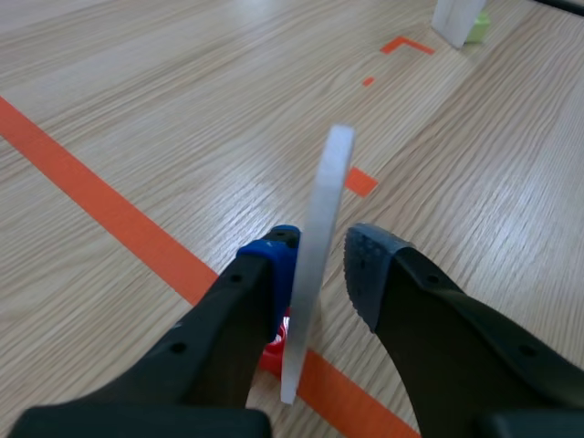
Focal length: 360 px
Q: depth of point x=26, y=182 relative to point x=97, y=303, how much more
A: 3.8 cm behind.
Q: What's the depth to point x=62, y=131?
A: 23.2 cm.
Q: In terms of distance to the camera, which is greater: point x=303, y=81 or point x=106, y=162?
A: It's point x=303, y=81.
Q: Range to point x=212, y=36?
A: 32.0 cm or so.
Q: At what distance from the camera does point x=220, y=397 appear?
A: The camera is 8.2 cm from point x=220, y=397.
